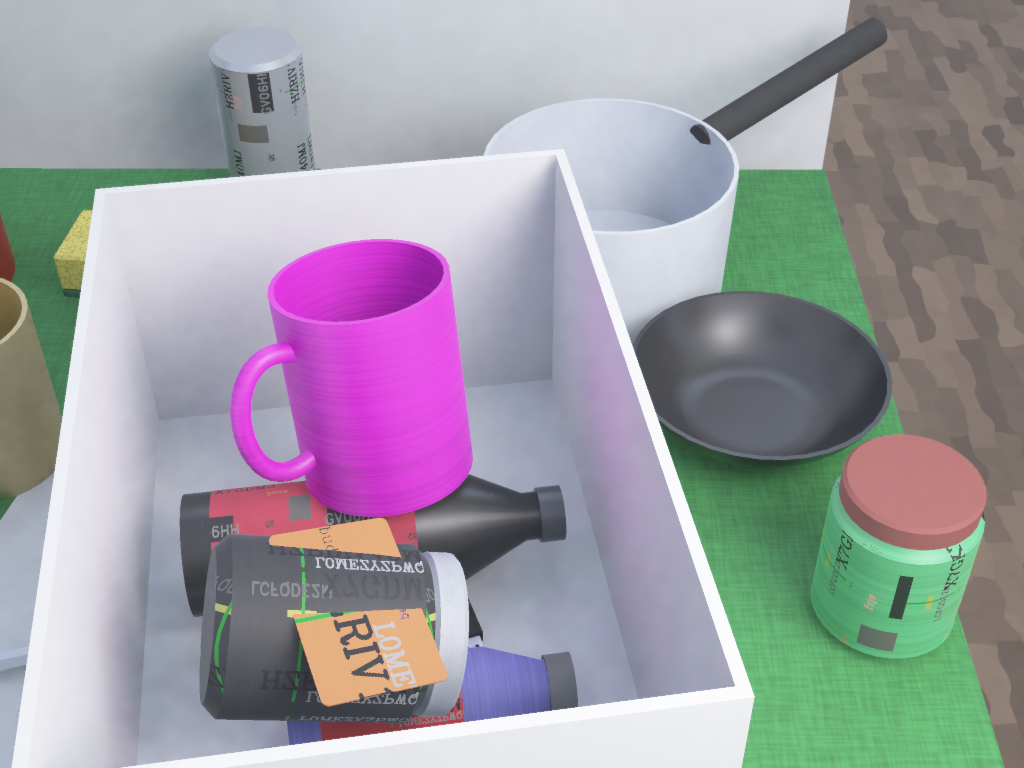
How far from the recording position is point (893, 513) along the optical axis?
652 mm

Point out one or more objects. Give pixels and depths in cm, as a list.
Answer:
- jar (898, 545): 65.3 cm

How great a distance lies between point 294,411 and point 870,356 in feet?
1.218

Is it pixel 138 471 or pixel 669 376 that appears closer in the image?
pixel 138 471

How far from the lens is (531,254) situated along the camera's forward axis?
808 mm

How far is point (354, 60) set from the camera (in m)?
1.070

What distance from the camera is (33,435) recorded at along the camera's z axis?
790 millimetres

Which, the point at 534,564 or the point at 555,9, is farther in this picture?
the point at 555,9

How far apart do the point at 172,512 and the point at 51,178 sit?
0.401 meters

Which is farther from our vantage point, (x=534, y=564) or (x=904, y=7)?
(x=904, y=7)

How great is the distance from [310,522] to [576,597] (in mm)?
152

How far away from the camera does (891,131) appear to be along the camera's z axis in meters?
2.726

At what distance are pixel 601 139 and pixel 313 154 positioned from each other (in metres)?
0.220

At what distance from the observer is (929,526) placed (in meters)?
0.645

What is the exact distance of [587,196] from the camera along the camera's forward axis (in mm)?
1013

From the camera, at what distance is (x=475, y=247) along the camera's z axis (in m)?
0.799

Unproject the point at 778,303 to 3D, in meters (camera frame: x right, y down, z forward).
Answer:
(0.173, -0.052, 0.881)

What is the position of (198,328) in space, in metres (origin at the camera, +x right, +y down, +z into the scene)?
(-0.186, -0.033, 0.806)
